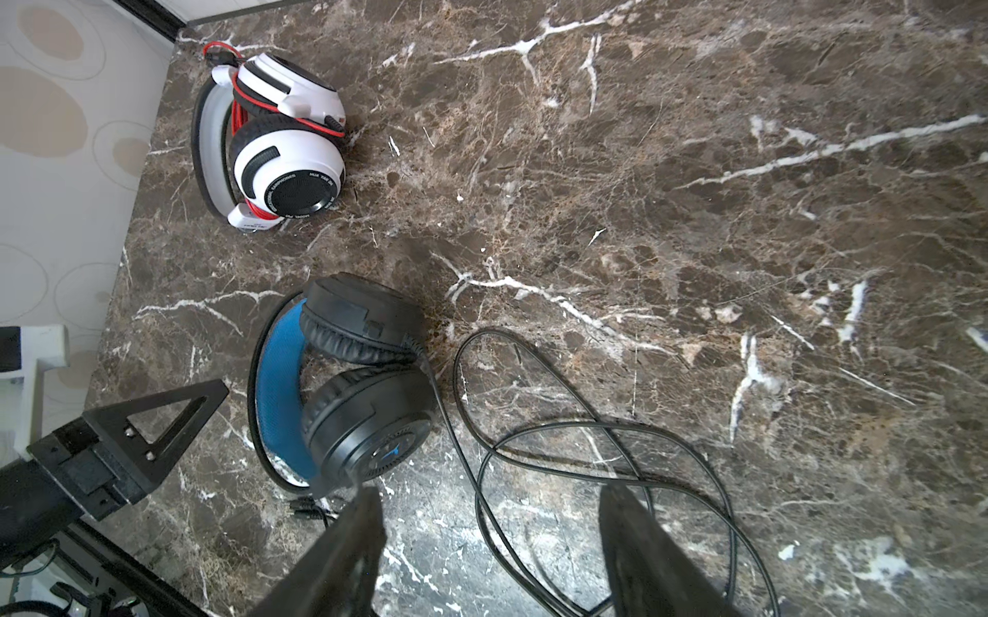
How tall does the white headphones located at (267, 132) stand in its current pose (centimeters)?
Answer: 10.0 centimeters
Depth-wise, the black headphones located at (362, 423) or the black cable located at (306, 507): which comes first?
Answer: the black headphones
